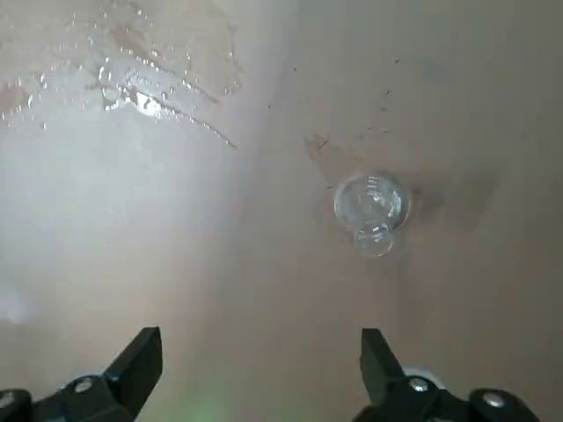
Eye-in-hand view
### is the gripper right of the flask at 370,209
nope

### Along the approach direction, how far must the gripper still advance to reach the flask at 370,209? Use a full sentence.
Ignoring sideways offset, the flask at 370,209 is ahead of the fingertips along the approach axis by 299mm.

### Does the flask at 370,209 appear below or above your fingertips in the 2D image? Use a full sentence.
In the 2D image, the flask at 370,209 is above the fingertips.

